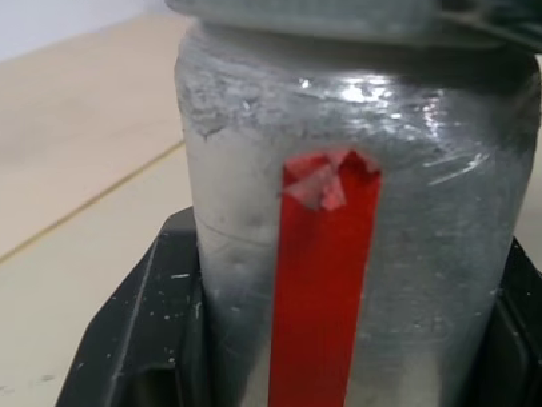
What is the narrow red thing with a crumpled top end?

It looks like a strip of red tape.

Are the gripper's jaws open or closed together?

The jaws are open, with one on either side of the silvery-grey container.

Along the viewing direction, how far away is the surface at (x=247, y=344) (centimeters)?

6.6 centimetres

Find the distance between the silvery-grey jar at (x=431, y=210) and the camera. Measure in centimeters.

5.5 centimetres

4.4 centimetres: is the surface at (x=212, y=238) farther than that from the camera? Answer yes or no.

yes

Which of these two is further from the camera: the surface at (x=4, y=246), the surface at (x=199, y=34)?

the surface at (x=4, y=246)

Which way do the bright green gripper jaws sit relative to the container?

The gripper jaws are black, not bright green, and they sit on either side of the container.

